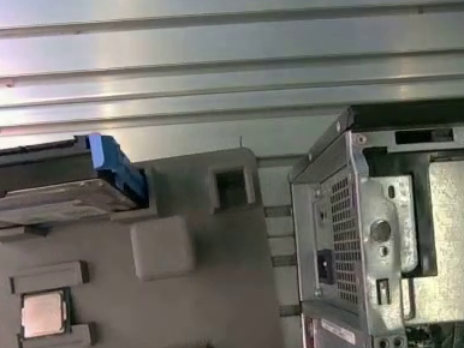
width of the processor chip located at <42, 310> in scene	33 millimetres
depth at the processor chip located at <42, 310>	356 millimetres
